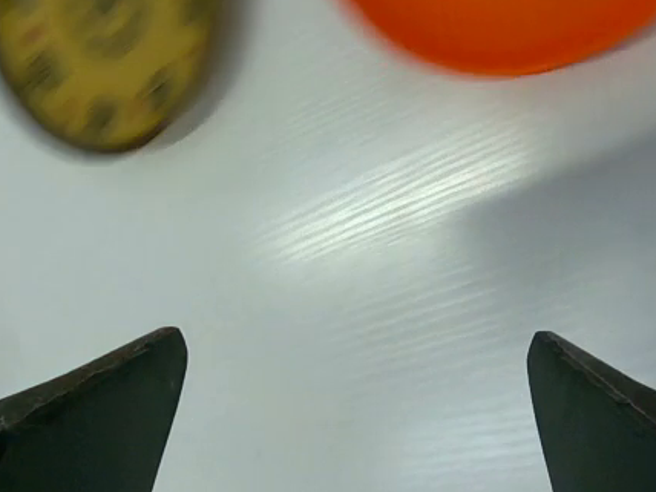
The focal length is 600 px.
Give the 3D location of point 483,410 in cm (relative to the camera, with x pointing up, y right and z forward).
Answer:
(-6.7, 6.4, 24.1)

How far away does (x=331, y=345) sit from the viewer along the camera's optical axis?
10.67 inches

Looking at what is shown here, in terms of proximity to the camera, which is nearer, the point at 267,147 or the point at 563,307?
the point at 563,307

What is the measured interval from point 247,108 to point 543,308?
151mm

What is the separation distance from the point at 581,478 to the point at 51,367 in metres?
0.346

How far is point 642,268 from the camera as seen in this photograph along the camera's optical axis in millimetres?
200

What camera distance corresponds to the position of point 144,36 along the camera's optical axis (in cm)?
28.3

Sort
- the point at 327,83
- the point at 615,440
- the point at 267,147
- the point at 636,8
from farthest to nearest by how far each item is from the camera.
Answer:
the point at 267,147, the point at 327,83, the point at 636,8, the point at 615,440

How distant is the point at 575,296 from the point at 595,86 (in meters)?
0.074

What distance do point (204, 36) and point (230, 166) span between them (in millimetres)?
56

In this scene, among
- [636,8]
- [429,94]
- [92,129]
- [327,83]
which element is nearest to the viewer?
[636,8]

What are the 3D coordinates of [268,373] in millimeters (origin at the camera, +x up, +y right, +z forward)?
(-62, -28, 292)

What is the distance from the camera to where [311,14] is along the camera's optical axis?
0.801 feet

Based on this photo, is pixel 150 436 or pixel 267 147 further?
pixel 267 147

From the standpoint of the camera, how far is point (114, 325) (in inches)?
13.39

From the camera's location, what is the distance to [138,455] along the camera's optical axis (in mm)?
125

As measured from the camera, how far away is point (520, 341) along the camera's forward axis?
0.227m

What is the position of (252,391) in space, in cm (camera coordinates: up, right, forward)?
(-7.2, -3.7, 29.9)

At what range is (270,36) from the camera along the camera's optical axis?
0.256m

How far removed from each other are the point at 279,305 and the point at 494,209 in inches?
4.36

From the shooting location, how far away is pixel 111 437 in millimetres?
112

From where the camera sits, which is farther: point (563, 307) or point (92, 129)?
point (92, 129)

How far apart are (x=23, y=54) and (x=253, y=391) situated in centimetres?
20.5
